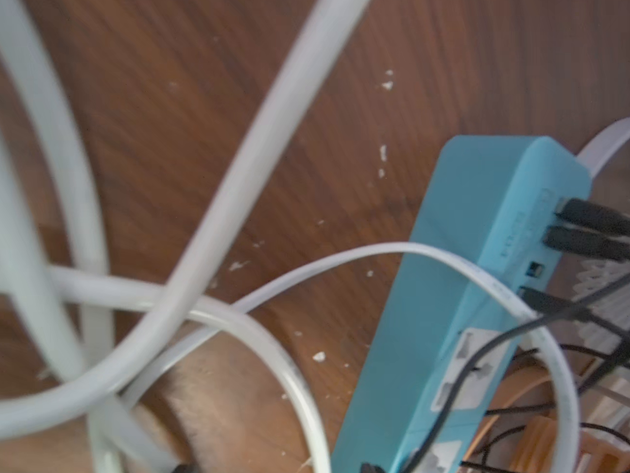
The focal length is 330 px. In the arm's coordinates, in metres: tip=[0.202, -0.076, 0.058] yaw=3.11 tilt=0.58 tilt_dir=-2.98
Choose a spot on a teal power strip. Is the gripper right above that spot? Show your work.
Teal power strip: pixel (501, 181)
Spot straight below the gripper: (226, 387)
Error right in the image ~ 0.097 m
Error up in the image ~ 0.067 m
Image right, in the arm's axes = (cos(yaw), sin(yaw)) = (cos(3.11), sin(3.11)) = (-1.000, 0.032)
Image up, in the arm's axes = (-sin(yaw), cos(yaw)) = (-0.032, -1.000)
Move = error right * image right + error up * image up = 0.097 * (-1.000, 0.032) + 0.067 * (-0.032, -1.000) = (-0.099, -0.064) m
Goal = tip + move = (0.202, -0.076) + (-0.099, -0.064) = (0.103, -0.140) m
Length of the move = sqrt((-0.099)**2 + (-0.064)**2) = 0.118 m
Lined up (within 0.02 m)? 0.118 >= 0.02, so no
